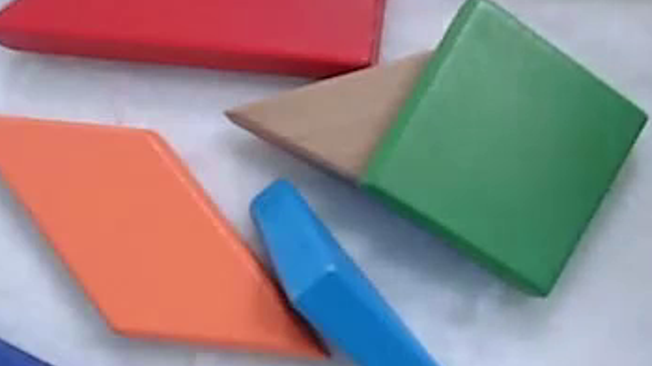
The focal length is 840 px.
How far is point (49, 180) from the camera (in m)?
0.14
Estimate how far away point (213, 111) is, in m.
0.15
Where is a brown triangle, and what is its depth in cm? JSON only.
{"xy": [331, 118], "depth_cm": 14.0}
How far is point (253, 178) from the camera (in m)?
0.15
